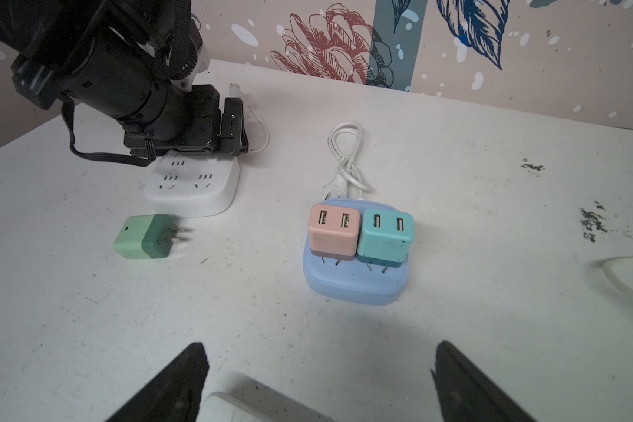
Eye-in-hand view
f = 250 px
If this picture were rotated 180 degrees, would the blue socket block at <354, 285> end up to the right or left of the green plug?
left
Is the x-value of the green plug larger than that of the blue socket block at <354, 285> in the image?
no
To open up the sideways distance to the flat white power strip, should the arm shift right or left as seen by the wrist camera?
right
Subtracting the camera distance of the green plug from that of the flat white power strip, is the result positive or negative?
negative
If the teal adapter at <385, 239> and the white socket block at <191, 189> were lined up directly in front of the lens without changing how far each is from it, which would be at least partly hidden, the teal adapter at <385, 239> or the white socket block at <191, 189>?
the white socket block
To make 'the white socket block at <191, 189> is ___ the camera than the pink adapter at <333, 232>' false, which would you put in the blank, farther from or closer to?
closer to
